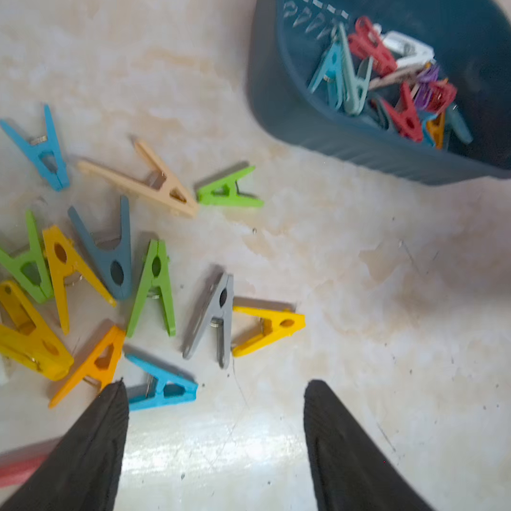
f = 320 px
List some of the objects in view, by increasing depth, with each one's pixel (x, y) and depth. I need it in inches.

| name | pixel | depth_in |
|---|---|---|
| orange clothespin | [101, 366] | 7.1 |
| yellow clothespin | [63, 260] | 7.2 |
| blue clothespin | [113, 266] | 7.5 |
| blue clothespin | [165, 388] | 7.7 |
| green clothespin | [155, 274] | 8.0 |
| yellow clothespin | [168, 191] | 8.1 |
| gray clothespin | [217, 313] | 8.3 |
| yellow clothespin | [277, 325] | 8.5 |
| green clothespin | [224, 191] | 9.0 |
| blue clothespin | [330, 69] | 10.6 |
| red clothespin | [406, 120] | 10.9 |
| red clothespin | [444, 93] | 11.7 |
| red clothespin | [366, 42] | 11.7 |
| white clothespin | [409, 52] | 12.4 |

